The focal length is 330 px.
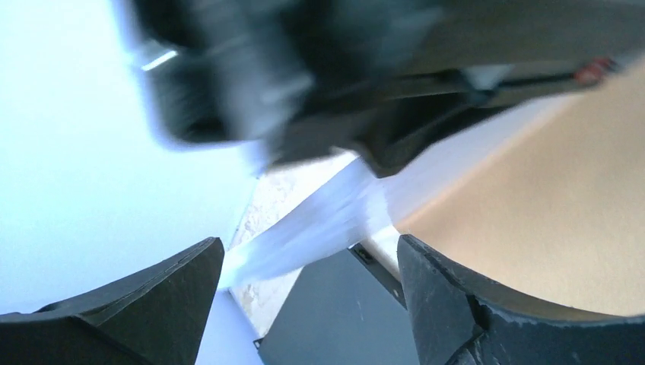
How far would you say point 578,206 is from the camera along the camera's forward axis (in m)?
0.33

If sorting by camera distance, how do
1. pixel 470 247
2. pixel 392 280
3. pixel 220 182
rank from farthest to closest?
pixel 220 182 → pixel 392 280 → pixel 470 247

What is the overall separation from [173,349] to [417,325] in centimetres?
8.2

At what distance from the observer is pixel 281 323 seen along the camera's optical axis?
55.2 centimetres

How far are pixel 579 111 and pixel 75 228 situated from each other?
73.9 centimetres

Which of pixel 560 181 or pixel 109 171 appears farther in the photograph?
pixel 109 171

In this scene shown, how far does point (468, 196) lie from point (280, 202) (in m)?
0.36

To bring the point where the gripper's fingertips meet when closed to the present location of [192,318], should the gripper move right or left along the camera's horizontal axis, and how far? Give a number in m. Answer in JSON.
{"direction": "left", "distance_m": 0.039}

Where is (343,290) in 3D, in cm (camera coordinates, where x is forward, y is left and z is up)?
(46.8, -2.3, -15.1)

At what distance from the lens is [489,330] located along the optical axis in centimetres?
6.7

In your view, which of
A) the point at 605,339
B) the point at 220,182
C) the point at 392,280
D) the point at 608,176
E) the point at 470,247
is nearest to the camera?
the point at 605,339

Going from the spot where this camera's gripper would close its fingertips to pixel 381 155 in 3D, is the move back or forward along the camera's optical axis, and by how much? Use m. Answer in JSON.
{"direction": "back", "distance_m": 0.033}

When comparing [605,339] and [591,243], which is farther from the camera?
[591,243]

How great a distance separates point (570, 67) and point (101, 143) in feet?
1.96

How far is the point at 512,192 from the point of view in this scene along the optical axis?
0.37 metres

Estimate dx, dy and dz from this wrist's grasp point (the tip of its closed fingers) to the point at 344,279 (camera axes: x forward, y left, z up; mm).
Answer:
(319, -33, -109)

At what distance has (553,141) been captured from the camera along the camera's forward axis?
0.34 metres

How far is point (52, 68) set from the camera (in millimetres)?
425

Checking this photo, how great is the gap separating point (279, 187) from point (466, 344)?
0.58 meters

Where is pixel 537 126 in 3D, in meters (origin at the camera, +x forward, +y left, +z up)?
(0.354, -0.230, 0.065)

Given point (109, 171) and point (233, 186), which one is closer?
point (109, 171)

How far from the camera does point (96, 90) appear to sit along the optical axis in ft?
1.53

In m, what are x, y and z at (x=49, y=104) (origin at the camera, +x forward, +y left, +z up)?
(0.444, 0.382, 0.112)

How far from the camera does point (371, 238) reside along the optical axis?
49.2 centimetres

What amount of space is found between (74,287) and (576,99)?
831 millimetres

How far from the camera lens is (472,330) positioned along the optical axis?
75 millimetres

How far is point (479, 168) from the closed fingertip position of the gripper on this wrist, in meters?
0.31
